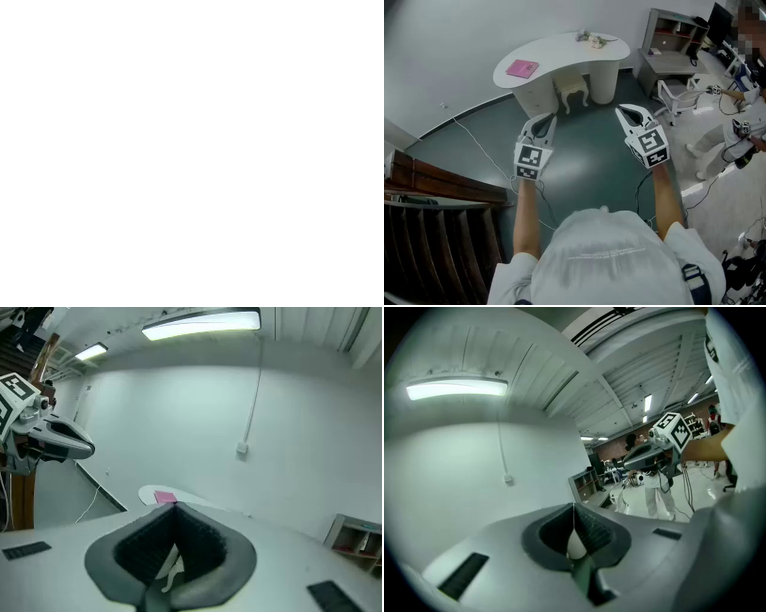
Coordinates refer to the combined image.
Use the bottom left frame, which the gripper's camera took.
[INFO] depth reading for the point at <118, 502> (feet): 6
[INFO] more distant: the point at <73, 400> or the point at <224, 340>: point at <73, 400>
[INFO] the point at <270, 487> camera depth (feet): 4
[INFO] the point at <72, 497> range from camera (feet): 5
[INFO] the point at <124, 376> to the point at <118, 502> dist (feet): 7
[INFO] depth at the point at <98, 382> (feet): 8
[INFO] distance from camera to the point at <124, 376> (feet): 6
